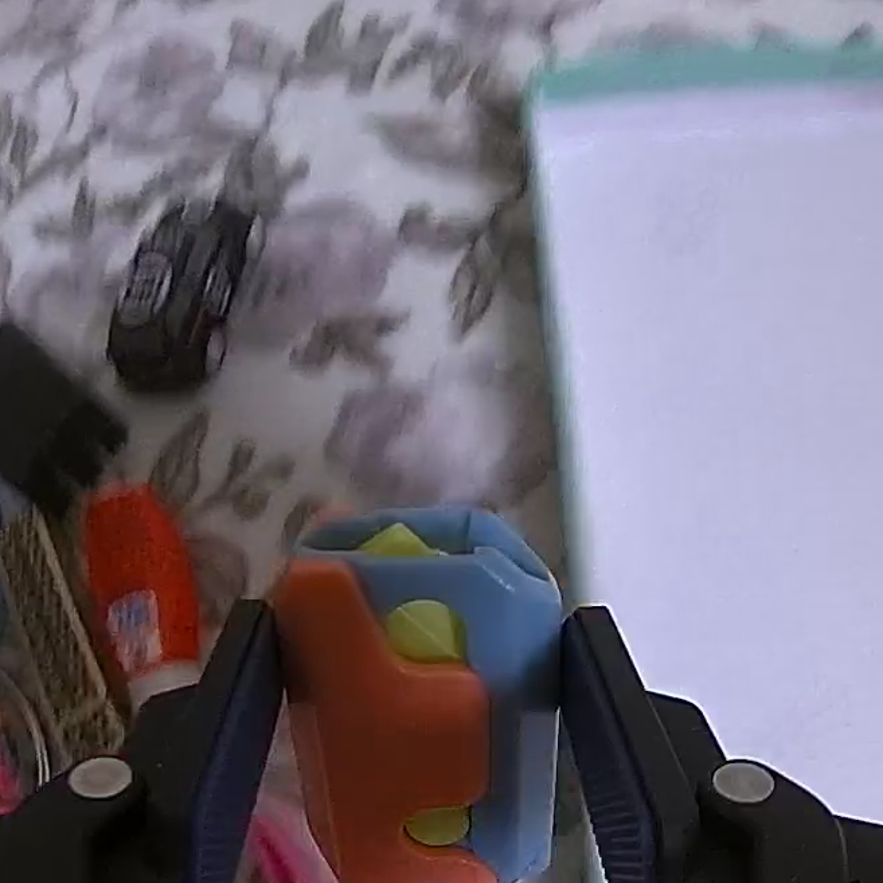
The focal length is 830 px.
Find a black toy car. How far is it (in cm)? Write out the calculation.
Position in the image: (191, 264)
Opposite edges: (126, 278), (229, 311)
Apparent size = √((229 − 126)² + (311 − 278)²) = 108 px
Actual size ≈ 3.3 cm
Distance from the camera = focal length × actual size ÷ apparent size = 830 × 3.3 ÷ 108 = 25.4 cm
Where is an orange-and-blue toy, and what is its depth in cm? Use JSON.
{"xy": [414, 621], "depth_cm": 10.8}
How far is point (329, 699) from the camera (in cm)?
10.9
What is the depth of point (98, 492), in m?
0.23
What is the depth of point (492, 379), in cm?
22.2
